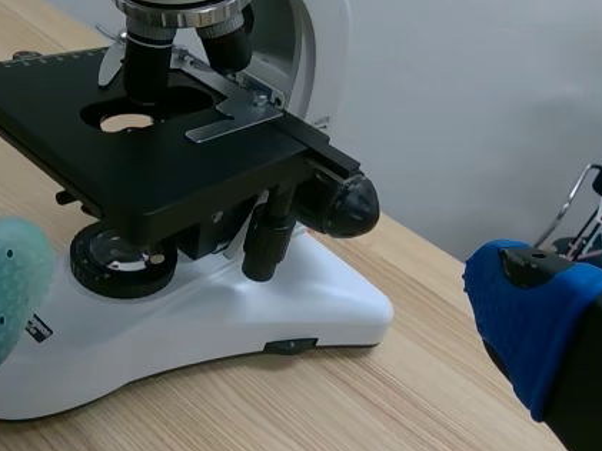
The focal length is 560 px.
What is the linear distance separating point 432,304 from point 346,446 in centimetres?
19.7

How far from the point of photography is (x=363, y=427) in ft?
1.324

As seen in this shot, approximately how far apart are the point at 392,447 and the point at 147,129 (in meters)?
0.278

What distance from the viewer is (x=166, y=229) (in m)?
0.236

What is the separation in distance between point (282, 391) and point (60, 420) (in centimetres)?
15.2

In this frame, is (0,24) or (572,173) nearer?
(0,24)

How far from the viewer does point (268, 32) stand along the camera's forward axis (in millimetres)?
343

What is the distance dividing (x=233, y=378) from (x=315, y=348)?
0.253 ft

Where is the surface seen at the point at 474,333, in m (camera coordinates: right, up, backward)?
(0.163, -0.102, -0.524)

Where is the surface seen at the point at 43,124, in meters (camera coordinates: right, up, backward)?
(-0.117, 0.046, -0.256)

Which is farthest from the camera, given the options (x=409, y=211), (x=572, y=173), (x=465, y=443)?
(x=409, y=211)

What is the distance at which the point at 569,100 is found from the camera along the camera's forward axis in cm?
130.6

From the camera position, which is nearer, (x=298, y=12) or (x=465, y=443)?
(x=298, y=12)

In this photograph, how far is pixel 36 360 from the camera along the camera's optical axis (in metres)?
0.314

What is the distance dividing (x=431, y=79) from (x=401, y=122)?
5.33 inches

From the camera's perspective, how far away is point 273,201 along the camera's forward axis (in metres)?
0.327

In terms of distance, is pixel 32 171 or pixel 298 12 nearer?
pixel 298 12

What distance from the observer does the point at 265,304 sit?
394 millimetres

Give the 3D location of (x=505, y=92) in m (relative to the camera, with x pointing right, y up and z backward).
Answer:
(0.489, 0.319, -1.346)

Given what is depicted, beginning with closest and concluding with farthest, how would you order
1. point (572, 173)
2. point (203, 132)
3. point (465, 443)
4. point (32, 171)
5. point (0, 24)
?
point (203, 132), point (465, 443), point (32, 171), point (0, 24), point (572, 173)

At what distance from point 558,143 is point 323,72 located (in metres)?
1.201

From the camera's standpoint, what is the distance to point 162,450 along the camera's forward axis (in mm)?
346

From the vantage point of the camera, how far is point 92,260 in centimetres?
34.0
